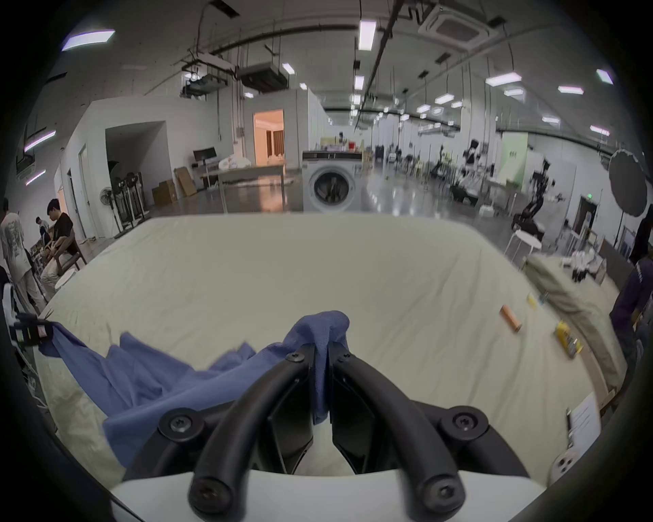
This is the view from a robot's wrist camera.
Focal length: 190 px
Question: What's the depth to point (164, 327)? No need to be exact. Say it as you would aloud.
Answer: three hundred six millimetres

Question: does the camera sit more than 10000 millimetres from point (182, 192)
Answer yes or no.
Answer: no

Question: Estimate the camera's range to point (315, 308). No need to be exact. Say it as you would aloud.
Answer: three hundred eighty-two millimetres

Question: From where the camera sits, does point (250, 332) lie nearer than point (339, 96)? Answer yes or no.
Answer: yes

